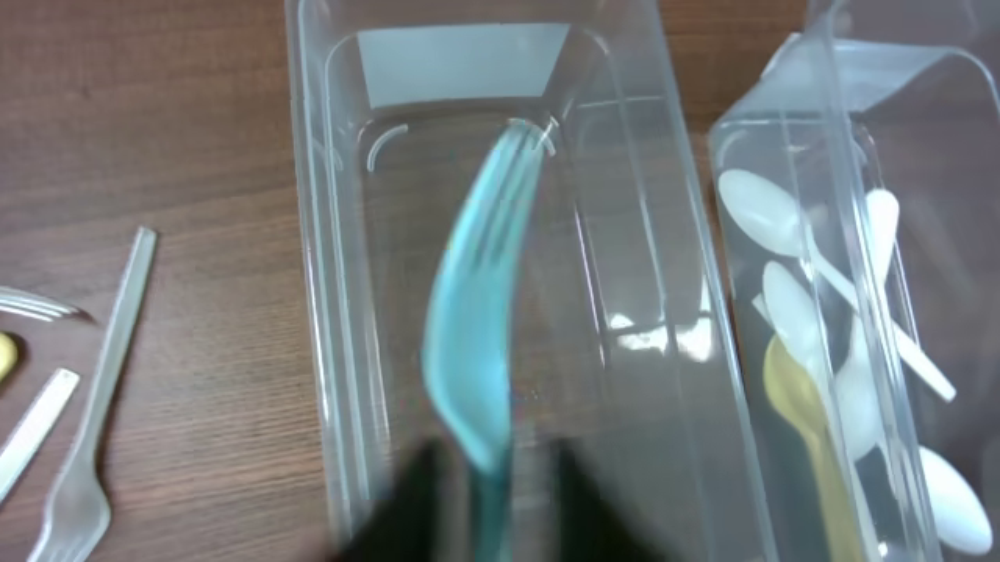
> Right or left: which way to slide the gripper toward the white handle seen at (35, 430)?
I'd say left.
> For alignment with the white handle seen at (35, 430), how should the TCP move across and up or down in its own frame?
The gripper should go 20.3 centimetres left and 8.2 centimetres down.
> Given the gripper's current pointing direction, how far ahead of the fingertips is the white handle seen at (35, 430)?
9.7 centimetres.
